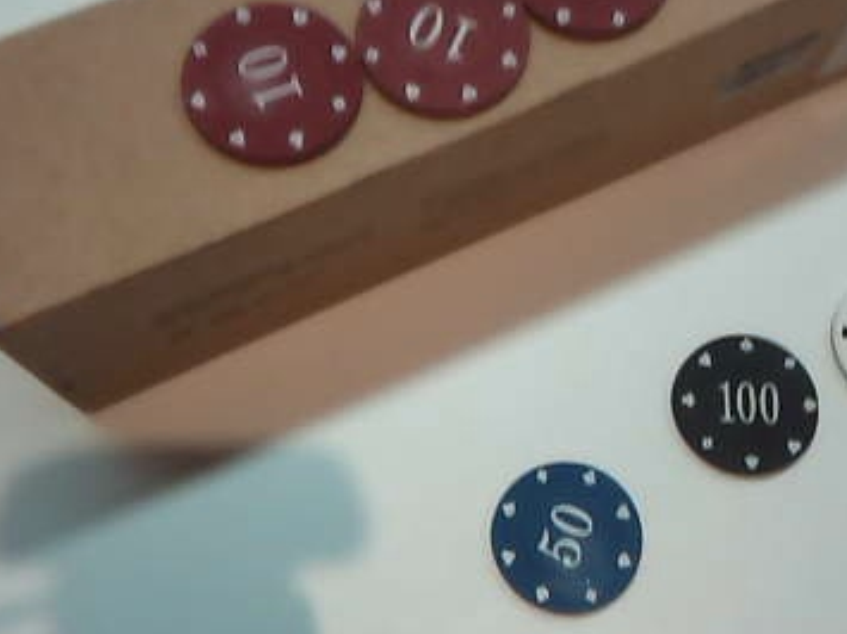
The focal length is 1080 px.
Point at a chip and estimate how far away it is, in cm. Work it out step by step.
Location: (564, 532)
Edges: (490, 539), (643, 539)
Span in the image = 643 − 490 = 153 px
Physical span ≈ 3.9 cm
Distance = focal length × physical span / span in the image = 1080 × 3.9 / 153 = 27.5 cm
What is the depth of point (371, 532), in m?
0.28
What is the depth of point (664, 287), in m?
0.30
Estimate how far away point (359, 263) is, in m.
0.27
